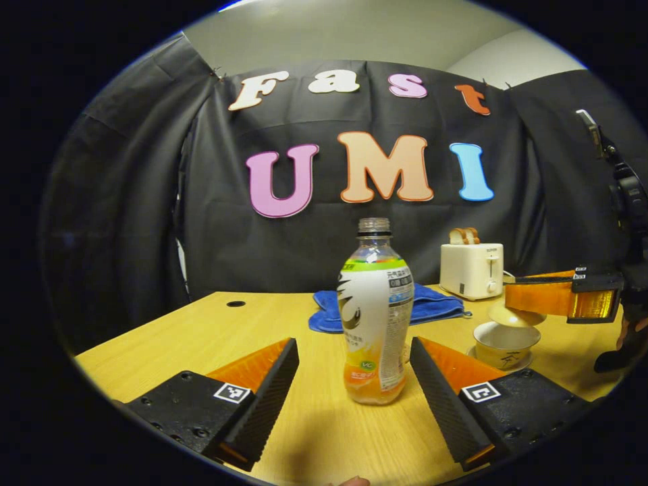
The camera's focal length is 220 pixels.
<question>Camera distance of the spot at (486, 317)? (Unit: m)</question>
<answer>0.324</answer>
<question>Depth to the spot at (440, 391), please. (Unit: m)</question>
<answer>0.067</answer>
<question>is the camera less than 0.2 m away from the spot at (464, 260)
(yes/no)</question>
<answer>No.</answer>
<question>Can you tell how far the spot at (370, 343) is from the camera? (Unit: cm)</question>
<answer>15.2</answer>
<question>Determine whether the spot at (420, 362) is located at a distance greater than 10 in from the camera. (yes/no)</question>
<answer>No.</answer>
